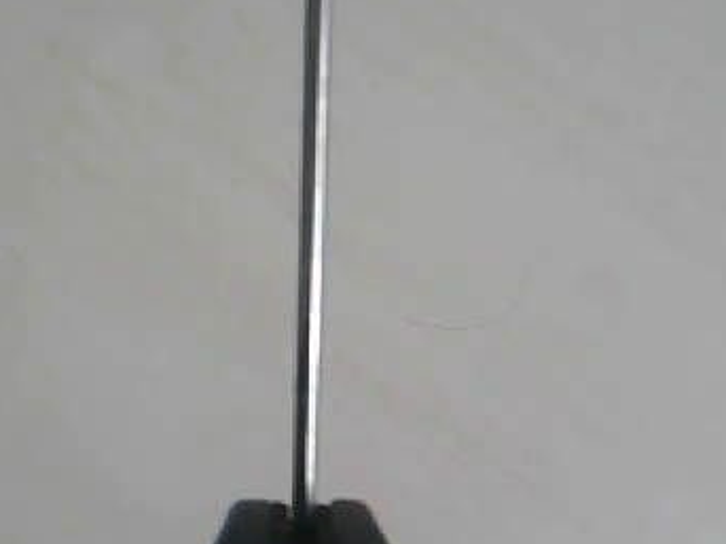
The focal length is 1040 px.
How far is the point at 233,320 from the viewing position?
321 mm

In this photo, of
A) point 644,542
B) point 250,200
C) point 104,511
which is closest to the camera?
point 104,511

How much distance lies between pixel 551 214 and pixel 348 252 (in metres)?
0.07

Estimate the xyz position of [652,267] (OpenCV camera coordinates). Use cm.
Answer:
(9.8, -0.1, 36.3)

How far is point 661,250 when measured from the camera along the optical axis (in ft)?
1.20

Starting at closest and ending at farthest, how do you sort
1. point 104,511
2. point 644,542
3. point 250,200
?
1. point 104,511
2. point 250,200
3. point 644,542

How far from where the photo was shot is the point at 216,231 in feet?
1.06

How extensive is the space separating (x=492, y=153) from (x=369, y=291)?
64 millimetres

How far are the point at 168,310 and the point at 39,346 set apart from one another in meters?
0.04

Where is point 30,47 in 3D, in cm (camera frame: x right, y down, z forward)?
(-10.2, -6.9, 31.5)

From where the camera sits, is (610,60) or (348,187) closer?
(348,187)

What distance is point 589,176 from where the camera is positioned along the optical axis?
36.1 centimetres

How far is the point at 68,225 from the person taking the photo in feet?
1.02

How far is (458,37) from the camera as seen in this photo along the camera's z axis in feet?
1.16

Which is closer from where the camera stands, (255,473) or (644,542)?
(255,473)

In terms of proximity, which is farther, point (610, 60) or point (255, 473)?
point (610, 60)

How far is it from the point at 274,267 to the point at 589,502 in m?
0.13

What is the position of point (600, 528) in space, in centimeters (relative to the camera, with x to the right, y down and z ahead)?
(7.7, 8.3, 34.5)

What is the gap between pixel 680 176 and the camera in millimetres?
370

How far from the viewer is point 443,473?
333 mm

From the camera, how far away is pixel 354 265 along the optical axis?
0.33 m

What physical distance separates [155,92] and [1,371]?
9.8 centimetres

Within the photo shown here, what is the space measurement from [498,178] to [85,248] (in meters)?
0.14
